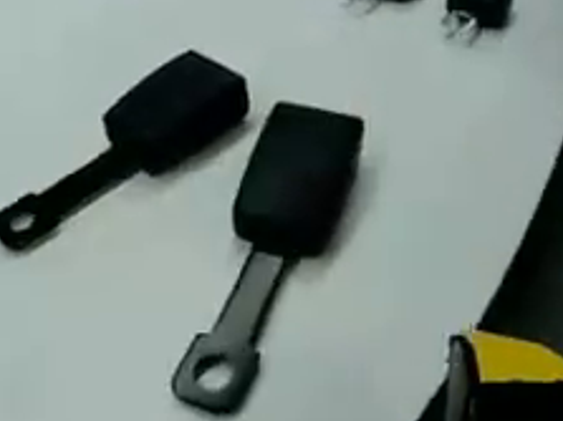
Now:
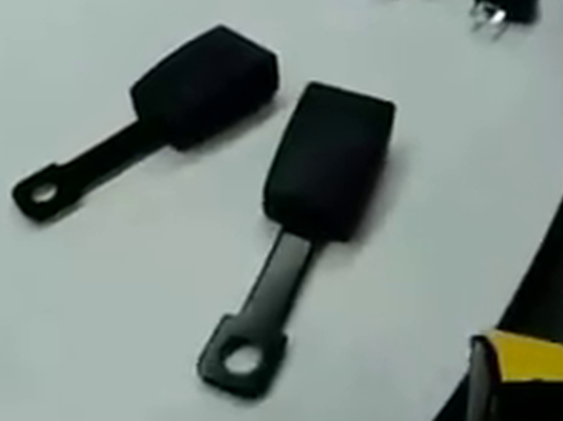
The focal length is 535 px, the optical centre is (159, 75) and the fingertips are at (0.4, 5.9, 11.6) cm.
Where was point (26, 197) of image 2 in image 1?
[5, 227]
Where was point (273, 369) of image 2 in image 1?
[247, 385]
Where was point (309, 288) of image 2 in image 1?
[281, 304]
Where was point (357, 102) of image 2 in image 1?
[325, 119]
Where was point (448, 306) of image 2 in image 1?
[419, 314]
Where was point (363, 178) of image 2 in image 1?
[333, 193]
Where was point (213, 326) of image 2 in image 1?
[186, 346]
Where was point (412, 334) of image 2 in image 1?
[384, 344]
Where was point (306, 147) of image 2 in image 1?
[275, 167]
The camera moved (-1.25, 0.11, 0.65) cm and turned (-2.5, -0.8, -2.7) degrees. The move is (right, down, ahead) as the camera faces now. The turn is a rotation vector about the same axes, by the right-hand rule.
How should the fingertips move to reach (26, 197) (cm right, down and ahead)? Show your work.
Same point in image 1: (5, 227)
Lens distortion: too large to triangulate
Depth by eye ~ 25.7 cm
Right of the camera ~ -6.7 cm
Down from the camera ~ 6.1 cm
From the fingertips = (right, down, depth) - fingertips = (-6.7, 6.1, 25.7) - (0.4, 5.9, 11.6) = (-7.1, 0.2, 14.1) cm
Is that point where the fingertips would close? no
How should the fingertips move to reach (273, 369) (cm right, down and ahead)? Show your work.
Same point in image 1: (247, 385)
Lens distortion: too large to triangulate
Depth by eye ~ 18.0 cm
Right of the camera ~ 4.4 cm
Down from the camera ~ 11.3 cm
From the fingertips = (right, down, depth) - fingertips = (4.4, 11.3, 18.0) - (0.4, 5.9, 11.6) = (4.0, 5.4, 6.4) cm
Is that point where the fingertips would close? no
